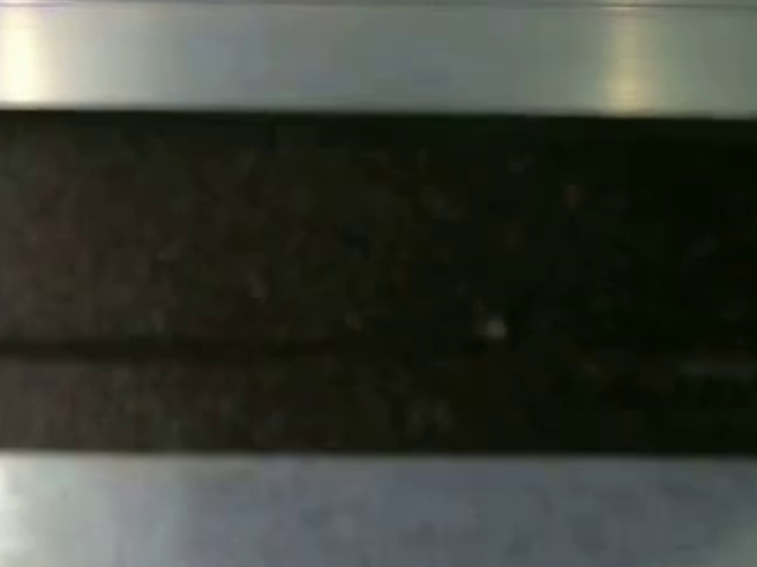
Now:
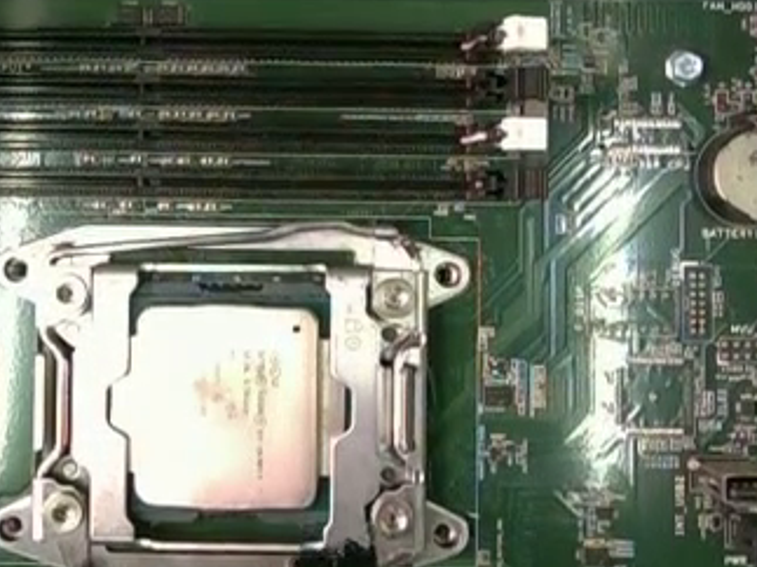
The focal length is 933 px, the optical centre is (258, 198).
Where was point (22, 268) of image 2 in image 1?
out of view
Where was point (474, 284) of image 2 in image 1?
out of view
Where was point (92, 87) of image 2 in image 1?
hidden
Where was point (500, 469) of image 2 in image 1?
out of view
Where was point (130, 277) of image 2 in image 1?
out of view
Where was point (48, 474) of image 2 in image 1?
out of view
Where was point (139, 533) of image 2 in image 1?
out of view
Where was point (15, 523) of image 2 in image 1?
out of view
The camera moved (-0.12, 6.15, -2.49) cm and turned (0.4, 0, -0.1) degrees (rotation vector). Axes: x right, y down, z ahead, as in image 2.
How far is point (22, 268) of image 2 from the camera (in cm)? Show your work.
In image 1: out of view, so can't triangulate
Depth by eye ≈ 20.5 cm
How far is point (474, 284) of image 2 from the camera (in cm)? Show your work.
In image 1: out of view, so can't triangulate
Depth by eye ≈ 20.3 cm
